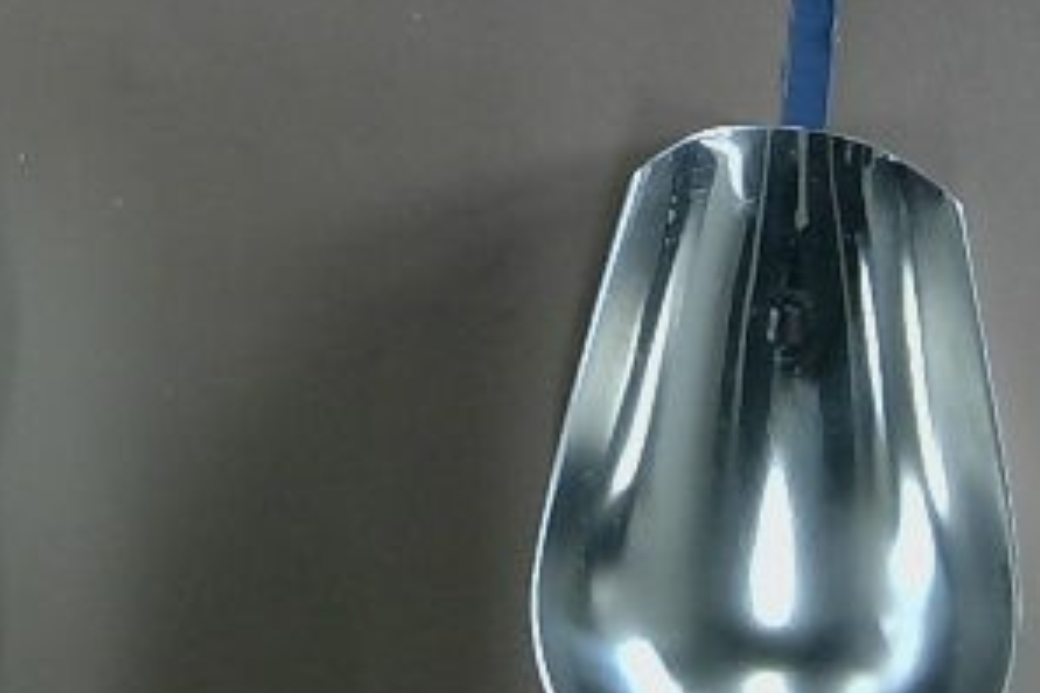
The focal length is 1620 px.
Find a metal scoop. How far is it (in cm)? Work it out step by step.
Pixel: (779, 547)
Opposite edges: (537, 560), (1013, 560)
Size in the image = 1013 - 537 = 476 px
Actual size ~ 9.7 cm
Depth = focal length * actual size / size in the image = 1620 * 9.7 / 476 = 33.0 cm
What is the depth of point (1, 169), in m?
0.382
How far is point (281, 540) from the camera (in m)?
0.376
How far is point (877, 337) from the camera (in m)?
0.341
